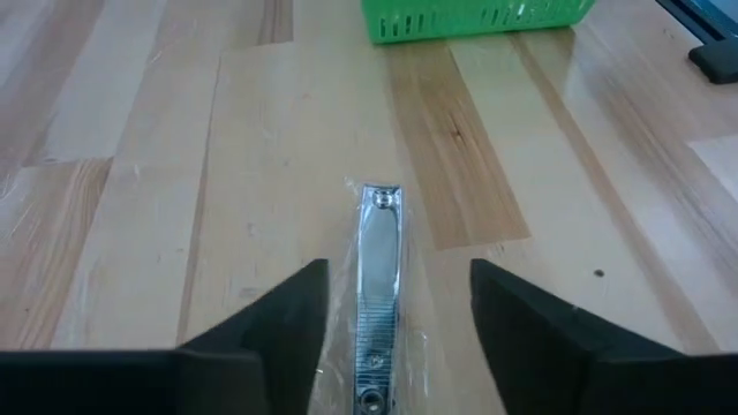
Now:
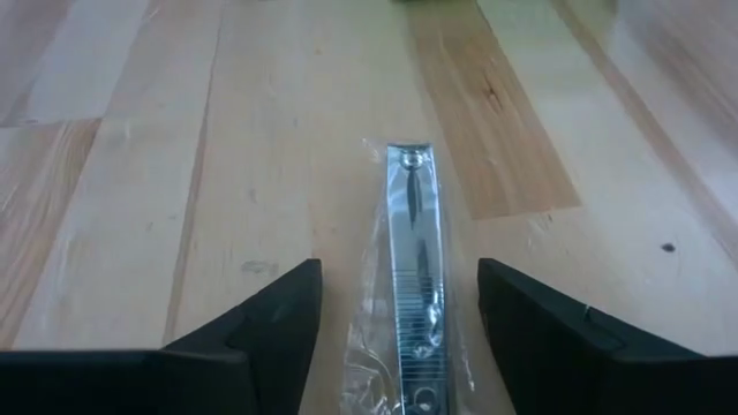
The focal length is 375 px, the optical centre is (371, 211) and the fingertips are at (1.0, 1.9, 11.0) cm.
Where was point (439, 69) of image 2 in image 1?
[413, 112]
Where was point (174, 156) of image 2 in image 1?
[179, 193]
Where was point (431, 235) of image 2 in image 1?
[393, 265]
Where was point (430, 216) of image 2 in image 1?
[394, 249]
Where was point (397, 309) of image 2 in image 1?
[358, 326]
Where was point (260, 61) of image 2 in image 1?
[254, 106]
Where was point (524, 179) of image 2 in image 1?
[482, 213]
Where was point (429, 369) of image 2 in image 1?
[379, 377]
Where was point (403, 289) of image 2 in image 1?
[365, 310]
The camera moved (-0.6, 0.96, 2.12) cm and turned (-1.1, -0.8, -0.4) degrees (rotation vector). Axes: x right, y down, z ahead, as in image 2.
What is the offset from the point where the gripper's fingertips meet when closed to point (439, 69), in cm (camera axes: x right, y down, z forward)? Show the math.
Match in image 1: (413, 112)
Lens distortion: small
Corrected for the turn = (413, 112) rotated by (1.1, 0.8, 0.4) degrees = (419, 104)
Shift in y = 104 - 69 = 35 px
Pixels from centre = 104 - 211 = -107 px
Depth = (focal length · move down - pixels from centre · move ahead) / shift = (375 · 0.96 - (-107) · 2.12) / 35 = (360 - (-226.84)) / 35 = 586.84 / 35 = 16.8 cm
Right of the camera = (x - centre x) · depth / focal length = (439 - 371) · 16.8 / 375 = 3.0 cm
Down from the camera = (y - centre y) · depth / focal length = (69 - 211) · 16.8 / 375 = -6.4 cm
From the fingertips = (right, down, depth) - fingertips = (3.0, -6.4, 16.8) - (1.0, 1.9, 11.0) = (2.0, -8.3, 5.8) cm
Is that point where the fingertips would close? no
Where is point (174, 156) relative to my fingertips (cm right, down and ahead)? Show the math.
Match in image 1: (179, 193)
Lens distortion: small
Corrected for the turn = (179, 193) rotated by (1.1, 0.8, 0.4) degrees = (186, 185)
Shift in y = 185 - 156 = 29 px
Pixels from centre = 185 - 211 = -26 px
Depth = (focal length · move down - pixels from centre · move ahead) / shift = (375 · 0.96 - (-26) · 2.12) / 29 = (360 - (-55.12)) / 29 = 415.12 / 29 = 14.3 cm
Right of the camera = (x - centre x) · depth / focal length = (174 - 371) · 14.3 / 375 = -7.5 cm
Down from the camera = (y - centre y) · depth / focal length = (156 - 211) · 14.3 / 375 = -2.1 cm
From the fingertips = (right, down, depth) - fingertips = (-7.5, -2.1, 14.3) - (1.0, 1.9, 11.0) = (-8.5, -4.0, 3.3) cm
Is that point where the fingertips would close? no
